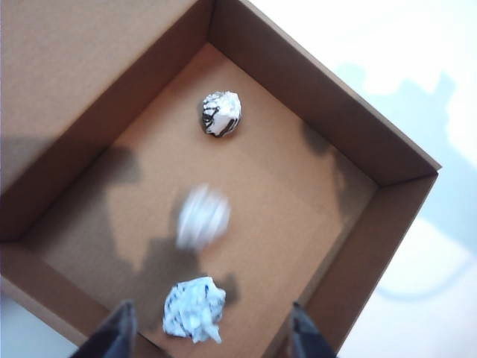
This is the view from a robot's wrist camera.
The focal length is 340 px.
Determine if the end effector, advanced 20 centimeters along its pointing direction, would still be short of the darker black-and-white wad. no
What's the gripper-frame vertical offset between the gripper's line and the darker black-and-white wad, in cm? 0.6 centimeters up
